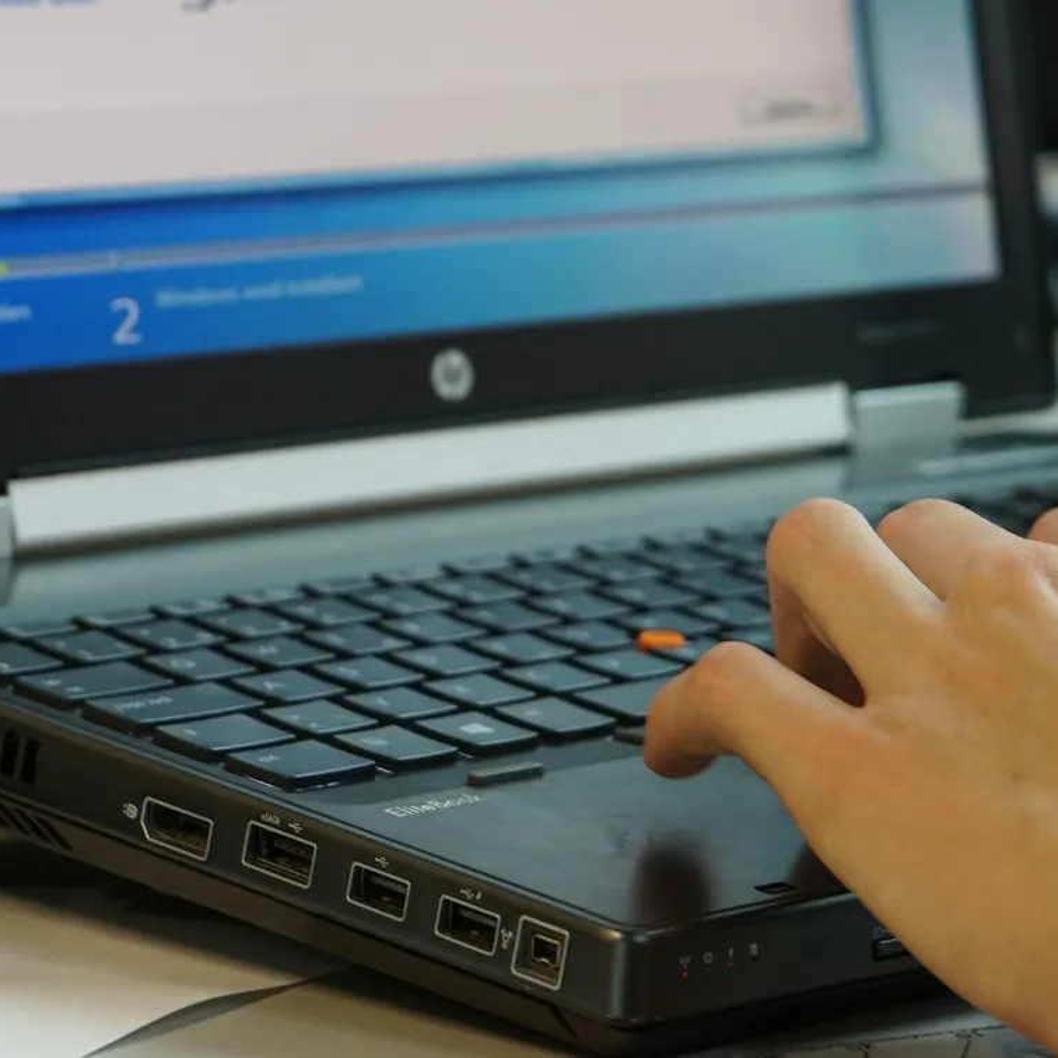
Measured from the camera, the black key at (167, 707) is 0.578 metres away.
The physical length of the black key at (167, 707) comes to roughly 0.031 metres.
